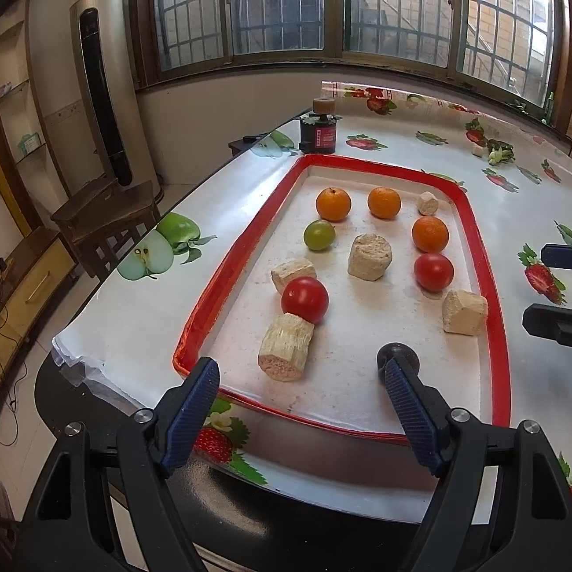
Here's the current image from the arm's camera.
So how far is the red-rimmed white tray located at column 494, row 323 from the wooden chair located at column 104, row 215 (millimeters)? Approx. 1227 mm
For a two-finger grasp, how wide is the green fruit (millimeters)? Approx. 29 mm
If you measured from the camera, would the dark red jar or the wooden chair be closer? The dark red jar
